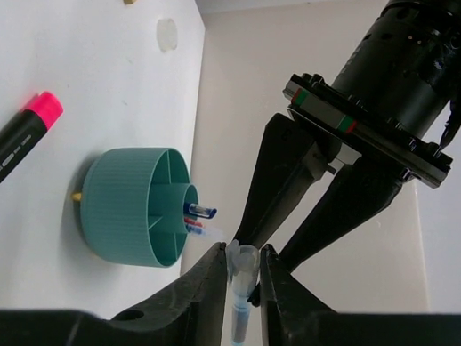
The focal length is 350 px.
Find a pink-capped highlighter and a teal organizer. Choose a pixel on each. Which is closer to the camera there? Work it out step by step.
Pink-capped highlighter: pixel (29, 125), depth ~ 30.5 cm
Teal organizer: pixel (136, 189), depth ~ 37.1 cm
Comparison: 30.5 < 37.1
Answer: pink-capped highlighter
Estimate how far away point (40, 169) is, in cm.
33.7
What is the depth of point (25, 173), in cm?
32.0
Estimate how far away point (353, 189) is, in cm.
15.1
